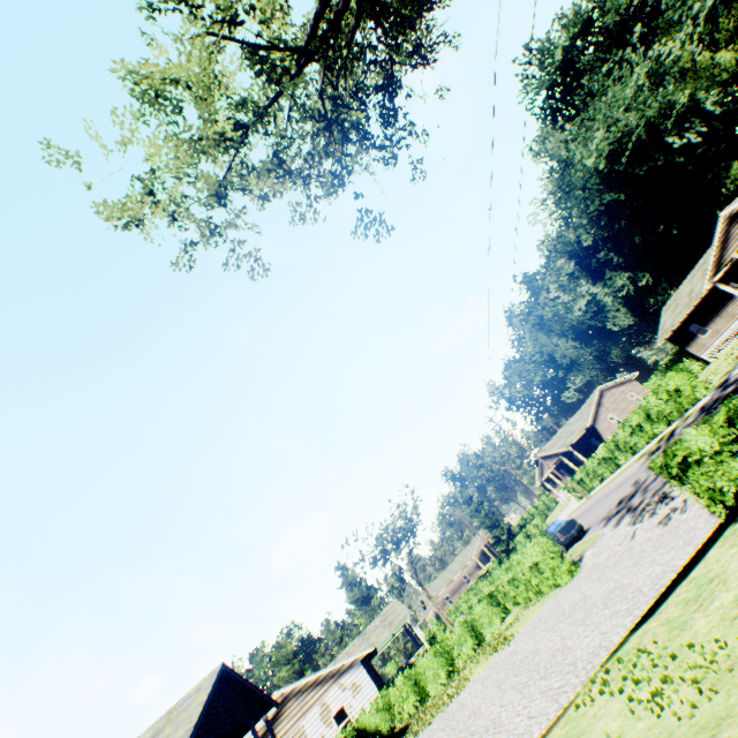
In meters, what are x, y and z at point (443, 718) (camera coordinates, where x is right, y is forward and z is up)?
(2.67, 13.24, -12.56)

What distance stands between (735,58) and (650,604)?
48473 millimetres

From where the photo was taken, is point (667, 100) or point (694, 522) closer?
point (694, 522)

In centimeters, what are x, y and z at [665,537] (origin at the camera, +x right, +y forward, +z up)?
(891, 1107, -507)

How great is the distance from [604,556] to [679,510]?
4.65m

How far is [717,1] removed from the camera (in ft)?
109

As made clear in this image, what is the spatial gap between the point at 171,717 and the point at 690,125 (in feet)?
196

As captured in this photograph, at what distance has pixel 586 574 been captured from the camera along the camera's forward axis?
15234mm

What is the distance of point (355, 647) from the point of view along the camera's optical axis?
3581cm

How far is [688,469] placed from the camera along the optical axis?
880 cm

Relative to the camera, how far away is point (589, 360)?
249 ft

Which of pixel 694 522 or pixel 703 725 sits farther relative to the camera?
pixel 694 522

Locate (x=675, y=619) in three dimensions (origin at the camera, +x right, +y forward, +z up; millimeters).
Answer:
(5792, 6980, -4745)

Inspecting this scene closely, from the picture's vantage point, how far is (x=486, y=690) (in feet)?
39.8

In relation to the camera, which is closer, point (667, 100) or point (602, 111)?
point (667, 100)

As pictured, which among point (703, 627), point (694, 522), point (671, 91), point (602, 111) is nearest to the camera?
point (703, 627)

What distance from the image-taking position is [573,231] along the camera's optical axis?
51.7 m

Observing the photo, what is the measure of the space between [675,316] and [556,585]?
32799 millimetres

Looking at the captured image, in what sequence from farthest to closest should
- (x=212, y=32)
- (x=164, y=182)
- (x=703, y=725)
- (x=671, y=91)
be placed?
1. (x=671, y=91)
2. (x=164, y=182)
3. (x=212, y=32)
4. (x=703, y=725)

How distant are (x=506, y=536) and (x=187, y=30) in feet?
208

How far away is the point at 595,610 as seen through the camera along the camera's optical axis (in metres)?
10.4

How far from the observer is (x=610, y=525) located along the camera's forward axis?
61.7 ft

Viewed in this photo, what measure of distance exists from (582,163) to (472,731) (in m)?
52.7
